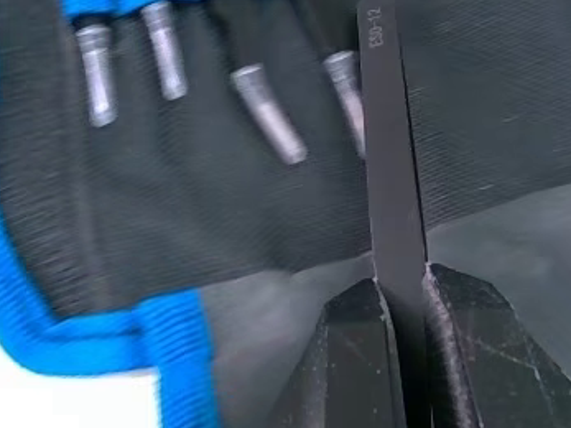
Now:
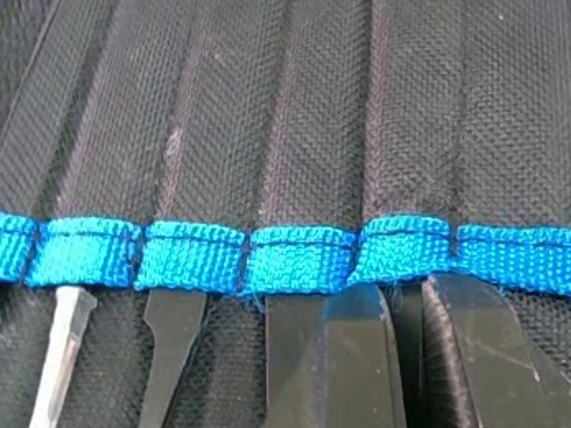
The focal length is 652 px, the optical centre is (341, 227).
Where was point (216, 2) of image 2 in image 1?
out of view
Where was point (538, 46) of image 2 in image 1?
out of view
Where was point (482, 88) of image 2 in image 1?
out of view
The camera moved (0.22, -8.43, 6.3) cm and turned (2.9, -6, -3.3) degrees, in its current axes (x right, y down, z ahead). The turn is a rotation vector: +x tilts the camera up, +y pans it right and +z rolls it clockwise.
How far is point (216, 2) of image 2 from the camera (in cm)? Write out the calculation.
In image 1: out of view, so can't triangulate
Estimated depth ≈ 13.2 cm
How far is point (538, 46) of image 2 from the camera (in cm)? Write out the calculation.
In image 1: out of view, so can't triangulate
Estimated depth ≈ 11.8 cm
